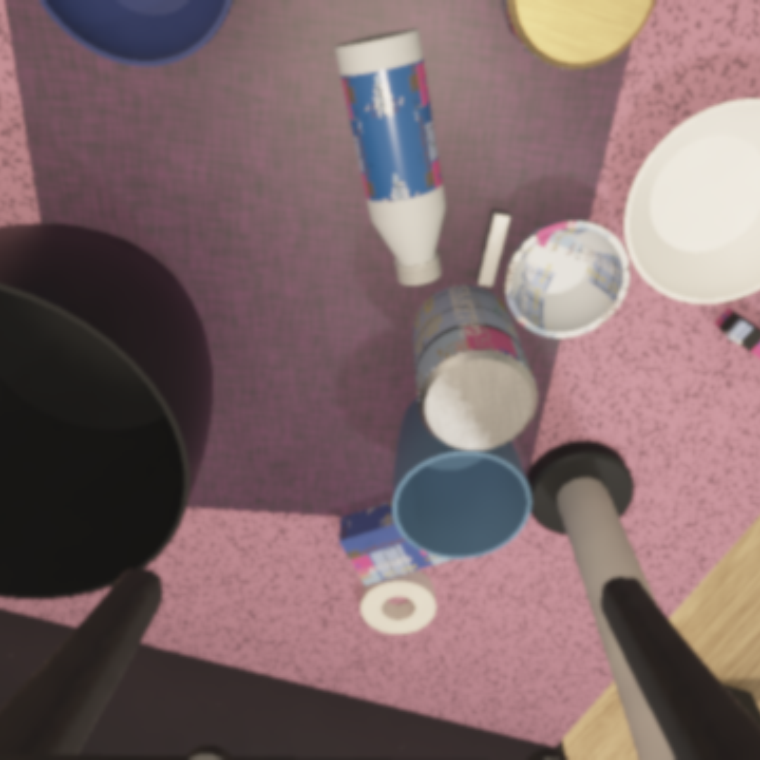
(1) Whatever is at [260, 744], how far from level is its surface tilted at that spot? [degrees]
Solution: 90 degrees
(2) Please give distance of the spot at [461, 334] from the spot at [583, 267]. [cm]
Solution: 13 cm
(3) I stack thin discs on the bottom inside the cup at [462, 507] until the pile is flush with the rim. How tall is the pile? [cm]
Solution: 9 cm
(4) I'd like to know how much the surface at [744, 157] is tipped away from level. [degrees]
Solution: 1 degree
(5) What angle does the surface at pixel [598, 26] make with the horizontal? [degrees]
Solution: 0 degrees
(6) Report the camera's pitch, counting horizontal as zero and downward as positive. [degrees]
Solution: 60 degrees
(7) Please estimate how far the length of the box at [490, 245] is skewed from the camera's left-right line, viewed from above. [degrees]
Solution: 81 degrees
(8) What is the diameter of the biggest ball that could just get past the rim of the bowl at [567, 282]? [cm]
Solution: 8 cm
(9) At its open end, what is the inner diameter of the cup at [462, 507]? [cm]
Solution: 9 cm
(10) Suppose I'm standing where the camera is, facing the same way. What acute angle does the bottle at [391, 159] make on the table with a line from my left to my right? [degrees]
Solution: 79 degrees
